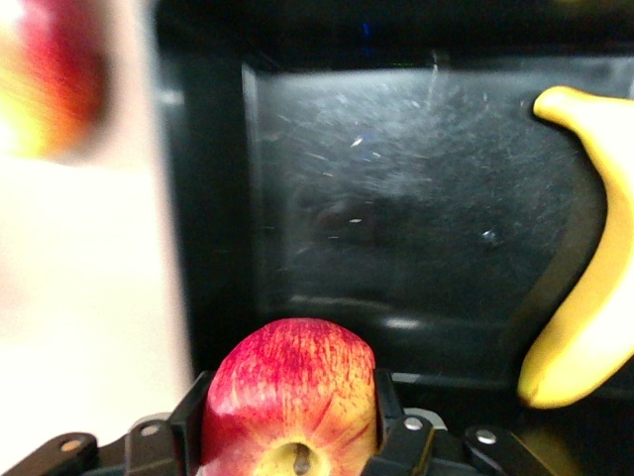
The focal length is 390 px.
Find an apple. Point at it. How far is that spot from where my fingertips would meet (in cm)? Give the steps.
Where the fingertips would meet: at (295, 387), depth ~ 16.4 cm
Apple: at (291, 406), depth ~ 12.4 cm
Forward = object depth - fingertip depth = 12.4 - 16.4 = -4.0 cm
Right of the fingertips ~ 0.1 cm
Down from the fingertips ~ -0.9 cm
Straight-line distance = sqrt(forward**2 + right**2 + down**2) = sqrt((-4.0)**2 + 0.1**2 + (-0.9)**2) = 4.1 cm
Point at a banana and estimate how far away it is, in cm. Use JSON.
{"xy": [584, 344], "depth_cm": 22.1}
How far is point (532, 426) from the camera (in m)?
0.236
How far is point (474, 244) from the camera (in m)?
0.244
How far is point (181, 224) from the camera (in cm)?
16.6
